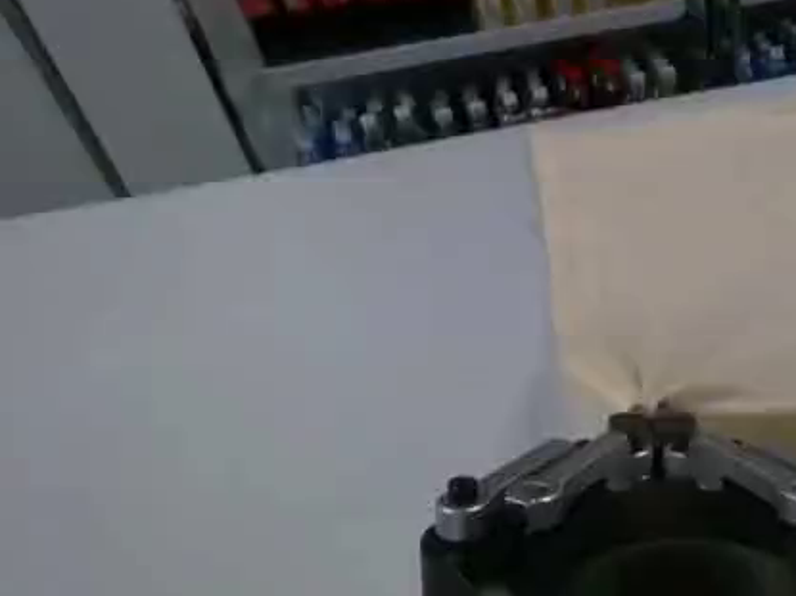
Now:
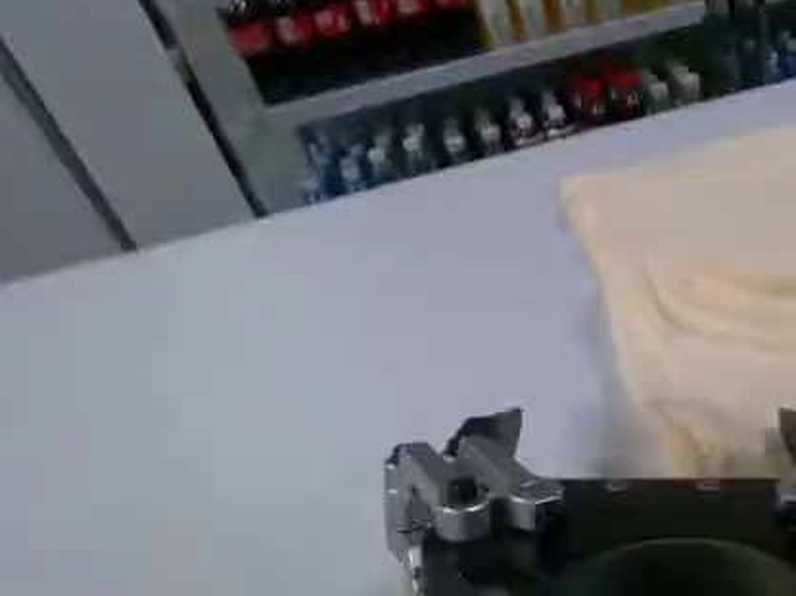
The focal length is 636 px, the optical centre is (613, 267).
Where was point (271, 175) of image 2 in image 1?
[266, 132]
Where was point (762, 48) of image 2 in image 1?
[736, 47]
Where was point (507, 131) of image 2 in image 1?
[493, 107]
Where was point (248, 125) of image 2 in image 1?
[248, 83]
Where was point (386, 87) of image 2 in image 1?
[381, 57]
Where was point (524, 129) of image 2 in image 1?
[509, 106]
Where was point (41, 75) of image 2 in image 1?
[41, 16]
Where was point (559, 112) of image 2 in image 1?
[543, 93]
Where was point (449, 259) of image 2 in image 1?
[429, 216]
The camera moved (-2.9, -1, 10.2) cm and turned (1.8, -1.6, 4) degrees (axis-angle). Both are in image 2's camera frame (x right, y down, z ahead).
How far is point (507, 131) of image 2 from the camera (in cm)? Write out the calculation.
In image 1: (493, 107)
Lens distortion: small
Without the rotation = (493, 107) rotated by (-1.8, 1.6, -4) degrees = (502, 137)
Shift in y = 137 − 131 = 6 px, too small to triangulate
Estimated depth ≈ 130.8 cm
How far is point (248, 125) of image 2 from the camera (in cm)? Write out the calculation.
In image 1: (248, 83)
Lens distortion: small
Without the rotation = (248, 83) rotated by (-1.8, 1.6, -4) degrees = (263, 132)
Shift in x = 263 − 248 = 15 px
Pixels from centre = 263 − 613 = -350 px
Depth = (focal length × move right − pixels from centre × move ahead) / shift = (636 × (-2.9) − (-350) × 10.2) / 15 = (-1844.4 − (-3570)) / 15 = 1725.6 / 15 = 115.0 cm
